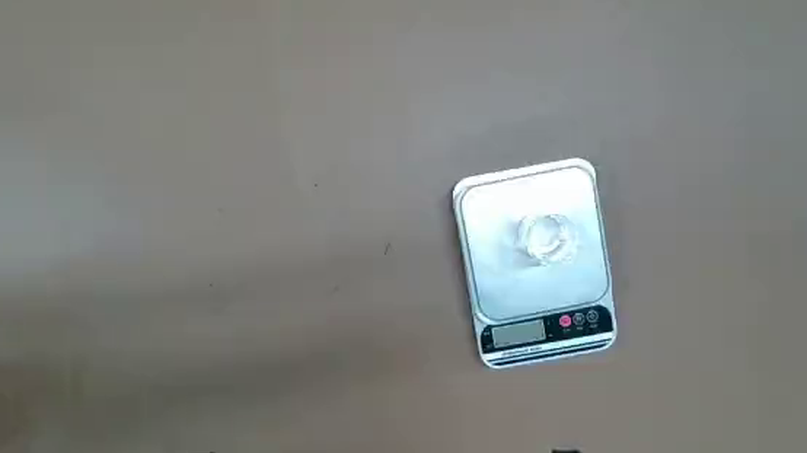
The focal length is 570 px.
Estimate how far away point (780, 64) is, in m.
0.58
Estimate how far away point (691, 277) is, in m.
0.60
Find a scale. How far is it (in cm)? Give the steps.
Pixel: (530, 229)
Edges: (521, 169), (553, 358)
Size in pixels = √((553 - 521)² + (358 - 169)²) = 192 px
True size ≈ 20.1 cm
Distance = focal length × true size / size in pixels = 570 × 20.1 / 192 = 59.7 cm
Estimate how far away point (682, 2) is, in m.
0.57
